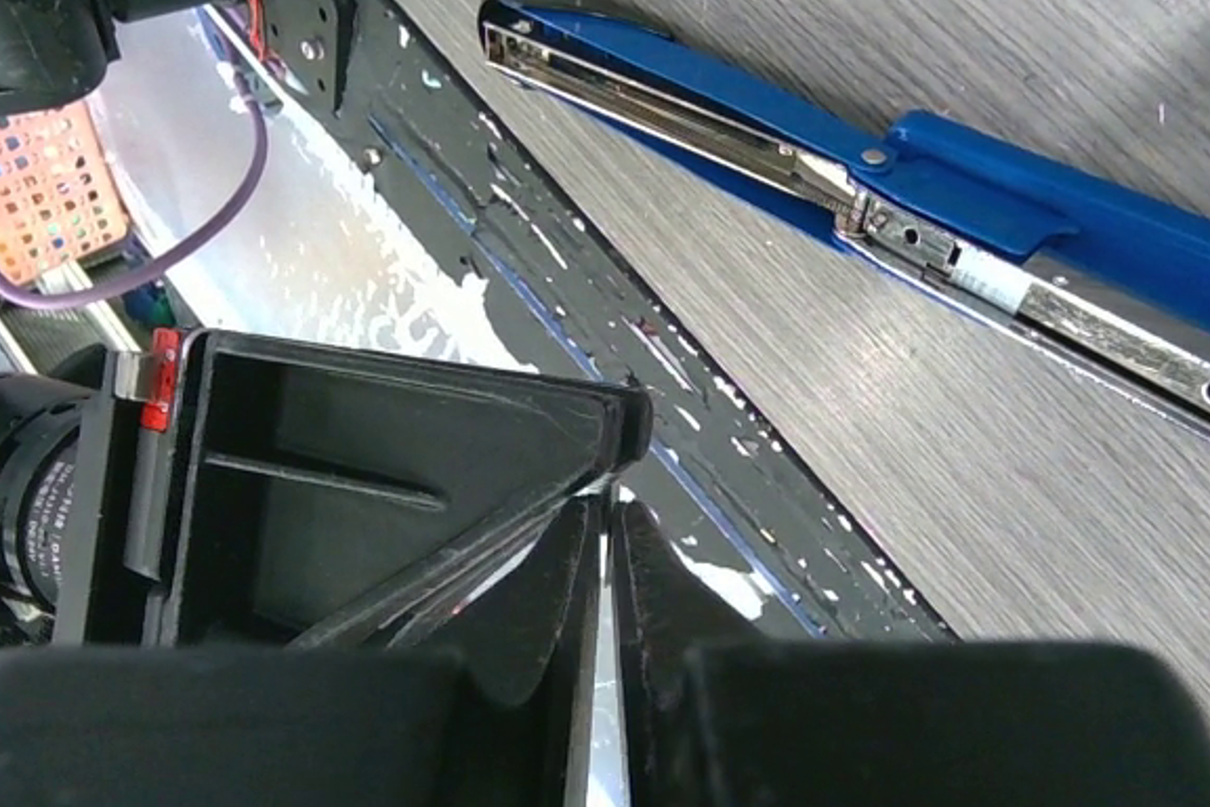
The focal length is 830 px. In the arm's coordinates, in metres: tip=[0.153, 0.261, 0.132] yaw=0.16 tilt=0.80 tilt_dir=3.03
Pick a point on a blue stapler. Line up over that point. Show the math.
Blue stapler: at (1158, 299)
Spot straight below the gripper: (942, 270)
Gap right in the picture ≈ 0.052 m
Gap up in the picture ≈ 0.021 m, after correcting for the viewing angle (in raw pixels, the point is below the landing spot)
Picture right, in the arm's axes = (cos(yaw), sin(yaw)) = (cos(0.16), sin(0.16)) = (0.987, 0.159)
Picture up, in the arm's axes = (-sin(yaw), cos(yaw)) = (-0.159, 0.987)
Move = gap right × picture right + gap up × picture up = 0.052 × (0.987, 0.159) + 0.021 × (-0.159, 0.987) = (0.048, 0.029) m
Goal = tip + move = (0.153, 0.261) + (0.048, 0.029) = (0.201, 0.290) m
Length of the move = √(0.048² + 0.029²) = 0.056 m
Lined up already (within 0.02 m)? 0.056 ≥ 0.02, so no
